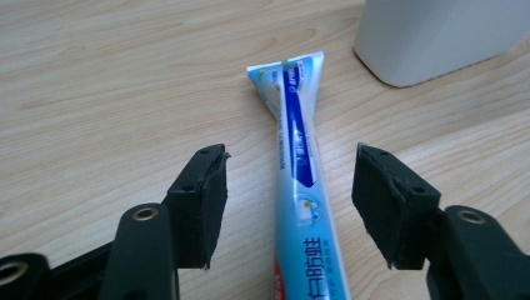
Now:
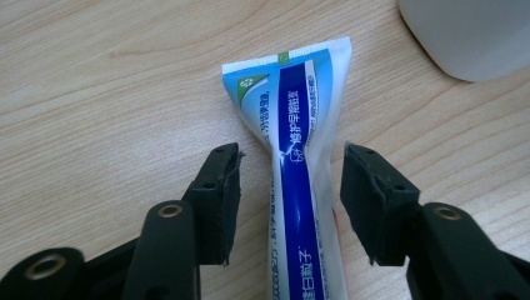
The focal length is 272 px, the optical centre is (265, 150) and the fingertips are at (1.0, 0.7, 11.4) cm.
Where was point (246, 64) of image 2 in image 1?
[262, 66]
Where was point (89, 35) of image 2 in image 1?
[158, 55]
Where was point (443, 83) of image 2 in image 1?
[382, 88]
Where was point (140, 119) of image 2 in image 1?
[188, 99]
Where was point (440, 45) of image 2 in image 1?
[378, 59]
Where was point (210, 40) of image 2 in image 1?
[237, 60]
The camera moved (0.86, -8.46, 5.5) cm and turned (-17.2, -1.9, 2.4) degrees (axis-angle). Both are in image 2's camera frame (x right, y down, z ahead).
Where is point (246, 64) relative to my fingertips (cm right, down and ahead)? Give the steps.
Same point in image 1: (262, 66)
Lens distortion: small
With the camera's turn undone = (262, 66) rotated by (17.2, 1.9, -2.4) degrees = (265, -36)
Disparity in y = -36 - 64 = -100 px
Pixels from centre = -36 - 150 = -186 px
Depth = (focal length * move down - pixels from centre * move ahead) / disparity = (272 * (-8.46) - (-186) * 5.5) / (-100) = (-2301.12 - (-1023)) / (-100) = -1278.12 / (-100) = 12.8 cm
Right of the camera = (x - centre x) * depth / focal length = (246 - 265) * 12.8 / 272 = -0.9 cm
Down from the camera = (y - centre y) * depth / focal length = (64 - 150) * 12.8 / 272 = -4.0 cm
From the fingertips = (right, down, depth) - fingertips = (-0.9, -4.0, 12.8) - (1.0, 0.7, 11.4) = (-1.9, -4.7, 1.4) cm
Between the fingers? no
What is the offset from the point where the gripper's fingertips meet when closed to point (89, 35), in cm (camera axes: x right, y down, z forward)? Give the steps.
Same point in image 1: (158, 55)
Lens distortion: small
With the camera's turn undone = (158, 55) rotated by (17.2, 1.9, -2.4) degrees = (145, -43)
Disparity in y = -43 - 35 = -78 px
Pixels from centre = -43 - 150 = -193 px
Depth = (focal length * move down - pixels from centre * move ahead) / disparity = (272 * (-8.46) - (-193) * 5.5) / (-78) = (-2301.12 - (-1061.5)) / (-78) = -1239.62 / (-78) = 15.9 cm
Right of the camera = (x - centre x) * depth / focal length = (89 - 265) * 15.9 / 272 = -10.3 cm
Down from the camera = (y - centre y) * depth / focal length = (35 - 150) * 15.9 / 272 = -6.7 cm
From the fingertips = (right, down, depth) - fingertips = (-10.3, -6.7, 15.9) - (1.0, 0.7, 11.4) = (-11.3, -7.4, 4.5) cm
Between the fingers? no
